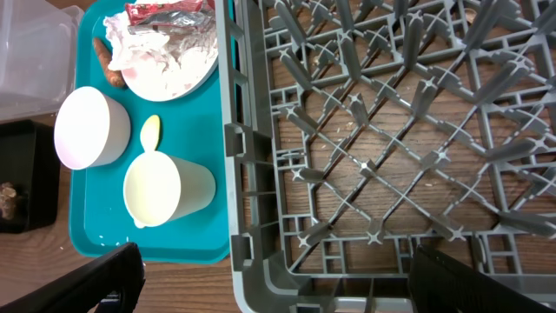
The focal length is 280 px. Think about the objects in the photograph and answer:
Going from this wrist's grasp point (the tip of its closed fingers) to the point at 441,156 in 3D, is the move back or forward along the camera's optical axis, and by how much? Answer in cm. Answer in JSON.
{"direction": "forward", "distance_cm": 9.5}

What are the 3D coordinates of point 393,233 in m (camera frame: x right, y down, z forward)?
(0.116, 0.077, 0.275)

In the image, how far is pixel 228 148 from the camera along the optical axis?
0.250 m

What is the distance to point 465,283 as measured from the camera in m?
0.068

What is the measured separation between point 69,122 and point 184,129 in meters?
0.195

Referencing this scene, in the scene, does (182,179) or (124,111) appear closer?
(182,179)

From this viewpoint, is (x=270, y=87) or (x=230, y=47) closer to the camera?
(x=230, y=47)

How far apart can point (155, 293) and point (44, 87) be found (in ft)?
1.245

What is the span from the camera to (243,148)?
0.267 metres

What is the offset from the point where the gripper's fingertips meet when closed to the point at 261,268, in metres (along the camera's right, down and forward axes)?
(-0.013, 0.069, 0.164)

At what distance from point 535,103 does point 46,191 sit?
0.648 metres

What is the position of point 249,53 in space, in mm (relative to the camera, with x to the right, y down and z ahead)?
(-27, -108, 300)

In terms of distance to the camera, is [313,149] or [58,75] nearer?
[313,149]

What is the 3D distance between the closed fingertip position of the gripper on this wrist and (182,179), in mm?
214

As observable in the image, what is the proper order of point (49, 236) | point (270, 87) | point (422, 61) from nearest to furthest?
point (422, 61), point (270, 87), point (49, 236)

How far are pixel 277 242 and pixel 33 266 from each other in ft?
1.544

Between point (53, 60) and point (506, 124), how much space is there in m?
0.639

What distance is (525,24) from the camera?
246mm

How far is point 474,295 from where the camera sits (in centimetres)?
6.6

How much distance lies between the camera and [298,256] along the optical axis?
307 millimetres

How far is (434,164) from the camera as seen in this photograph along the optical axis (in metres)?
0.204

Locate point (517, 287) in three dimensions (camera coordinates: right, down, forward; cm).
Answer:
(18.2, 9.9, 21.0)

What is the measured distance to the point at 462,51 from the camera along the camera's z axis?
0.264 meters

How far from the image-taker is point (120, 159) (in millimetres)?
430

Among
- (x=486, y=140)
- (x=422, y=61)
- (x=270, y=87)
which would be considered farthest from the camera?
(x=270, y=87)

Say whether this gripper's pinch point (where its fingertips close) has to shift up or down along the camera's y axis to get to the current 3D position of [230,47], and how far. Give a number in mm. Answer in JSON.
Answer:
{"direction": "up", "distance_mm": 136}

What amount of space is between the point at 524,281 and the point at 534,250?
3.6cm
